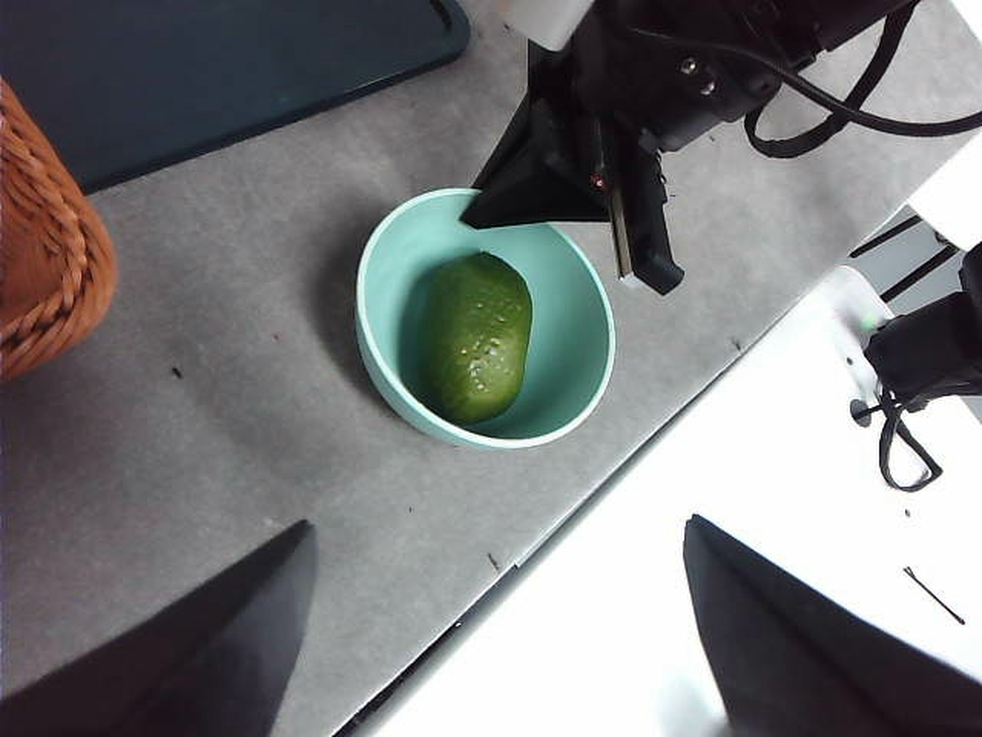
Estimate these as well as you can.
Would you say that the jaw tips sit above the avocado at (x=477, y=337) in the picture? no
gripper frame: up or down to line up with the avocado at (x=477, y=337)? down
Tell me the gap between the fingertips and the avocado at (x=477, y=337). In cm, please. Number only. 18
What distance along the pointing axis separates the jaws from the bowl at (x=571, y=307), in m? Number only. 0.23
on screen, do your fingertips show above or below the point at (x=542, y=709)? above
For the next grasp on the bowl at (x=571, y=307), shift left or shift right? right
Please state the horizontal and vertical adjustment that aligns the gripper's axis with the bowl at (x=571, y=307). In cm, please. 3 to the right; 2 down
